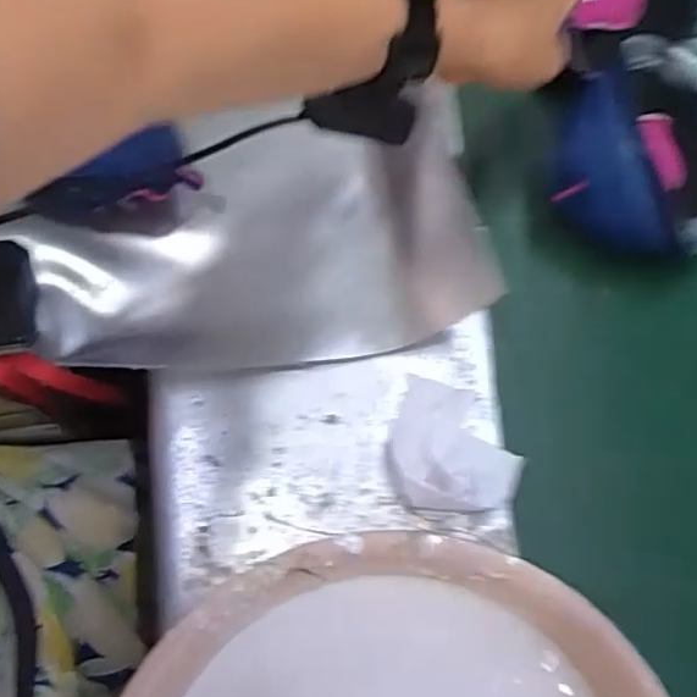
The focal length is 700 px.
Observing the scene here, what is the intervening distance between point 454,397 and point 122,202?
11.56 inches

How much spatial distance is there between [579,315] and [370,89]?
0.28 metres

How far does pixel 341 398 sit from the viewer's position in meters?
0.52

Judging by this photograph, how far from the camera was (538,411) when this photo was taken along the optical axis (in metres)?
0.61

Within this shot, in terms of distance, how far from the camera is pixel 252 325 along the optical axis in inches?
21.04

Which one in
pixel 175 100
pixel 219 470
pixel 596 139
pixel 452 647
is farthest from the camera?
pixel 596 139

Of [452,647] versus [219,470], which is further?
[219,470]

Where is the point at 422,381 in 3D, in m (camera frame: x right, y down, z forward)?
(0.057, 0.028, 0.527)

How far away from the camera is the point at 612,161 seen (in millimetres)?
540

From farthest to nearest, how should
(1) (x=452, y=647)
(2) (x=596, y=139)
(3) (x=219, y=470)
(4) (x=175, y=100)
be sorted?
(2) (x=596, y=139) → (3) (x=219, y=470) → (1) (x=452, y=647) → (4) (x=175, y=100)

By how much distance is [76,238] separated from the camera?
54.6cm

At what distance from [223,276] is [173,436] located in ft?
0.43

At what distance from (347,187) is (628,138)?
0.21 metres

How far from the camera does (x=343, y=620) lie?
48.0 centimetres

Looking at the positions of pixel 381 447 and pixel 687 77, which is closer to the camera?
pixel 381 447

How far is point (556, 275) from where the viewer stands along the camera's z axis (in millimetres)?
609

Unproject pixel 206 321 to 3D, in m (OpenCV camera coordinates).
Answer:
(-0.106, -0.016, 0.533)

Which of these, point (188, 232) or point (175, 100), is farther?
point (188, 232)

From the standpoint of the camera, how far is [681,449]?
1.847 feet

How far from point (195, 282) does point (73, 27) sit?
0.870 feet

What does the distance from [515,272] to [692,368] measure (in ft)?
0.55

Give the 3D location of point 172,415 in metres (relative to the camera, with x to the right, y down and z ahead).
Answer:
(-0.127, 0.052, 0.504)

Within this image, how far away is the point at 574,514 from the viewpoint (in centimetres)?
56.3
